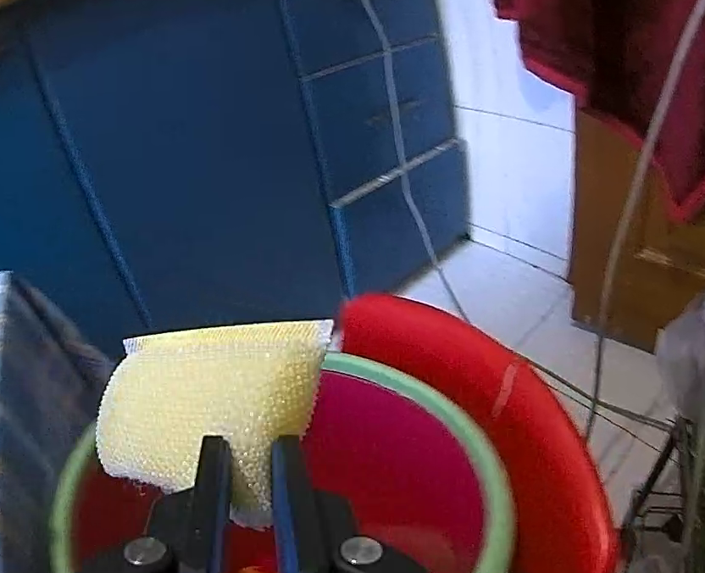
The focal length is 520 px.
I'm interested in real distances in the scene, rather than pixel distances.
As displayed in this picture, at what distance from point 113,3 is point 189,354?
61.5cm

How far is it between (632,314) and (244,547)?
2.637ft

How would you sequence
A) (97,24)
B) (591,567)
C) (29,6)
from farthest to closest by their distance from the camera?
(97,24) > (29,6) > (591,567)

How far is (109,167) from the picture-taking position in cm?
63.8

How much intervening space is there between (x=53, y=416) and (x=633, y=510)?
682 millimetres

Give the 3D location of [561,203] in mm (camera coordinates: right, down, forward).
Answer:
(454, -178, 1046)

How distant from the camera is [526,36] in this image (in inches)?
21.56

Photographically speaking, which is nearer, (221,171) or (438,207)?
(221,171)

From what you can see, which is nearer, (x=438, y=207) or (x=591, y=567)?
(x=591, y=567)

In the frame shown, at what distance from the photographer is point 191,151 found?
2.352 ft

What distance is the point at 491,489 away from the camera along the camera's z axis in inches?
9.64

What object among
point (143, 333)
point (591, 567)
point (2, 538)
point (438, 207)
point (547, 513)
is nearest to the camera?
point (2, 538)

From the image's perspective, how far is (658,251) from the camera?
2.568ft

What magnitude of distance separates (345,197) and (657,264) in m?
0.585

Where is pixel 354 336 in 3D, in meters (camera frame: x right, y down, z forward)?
(0.002, 0.038, 0.396)

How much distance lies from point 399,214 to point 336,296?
0.703 feet

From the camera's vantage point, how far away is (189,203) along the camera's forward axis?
745 millimetres

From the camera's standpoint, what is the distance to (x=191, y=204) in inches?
29.48

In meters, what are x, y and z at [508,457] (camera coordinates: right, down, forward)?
(0.098, 0.100, 0.294)

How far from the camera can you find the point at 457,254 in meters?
1.242

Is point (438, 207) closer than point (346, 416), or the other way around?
point (346, 416)

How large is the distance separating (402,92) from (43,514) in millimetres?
941

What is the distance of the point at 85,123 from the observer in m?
0.592
